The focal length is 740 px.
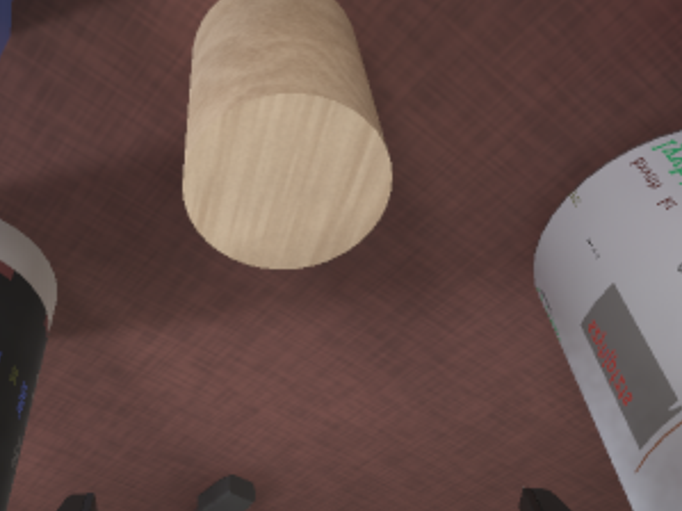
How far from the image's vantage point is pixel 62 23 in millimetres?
167

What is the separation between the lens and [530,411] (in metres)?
0.278

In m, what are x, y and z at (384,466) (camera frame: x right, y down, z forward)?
(0.017, 0.084, 0.293)

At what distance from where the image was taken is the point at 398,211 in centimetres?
21.2

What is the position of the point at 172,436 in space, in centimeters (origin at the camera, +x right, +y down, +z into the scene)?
(-6.3, 6.8, 26.8)

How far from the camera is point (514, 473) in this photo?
0.998 feet

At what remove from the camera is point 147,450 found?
0.891 ft

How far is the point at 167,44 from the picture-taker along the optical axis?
173 mm

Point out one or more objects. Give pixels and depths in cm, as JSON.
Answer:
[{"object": "cylinder", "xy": [281, 128], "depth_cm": 13.2}, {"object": "plug", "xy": [222, 503], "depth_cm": 28.1}]

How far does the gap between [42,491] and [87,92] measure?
18.1 centimetres

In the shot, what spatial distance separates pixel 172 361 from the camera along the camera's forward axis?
24.1cm

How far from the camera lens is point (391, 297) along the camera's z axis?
0.766 ft
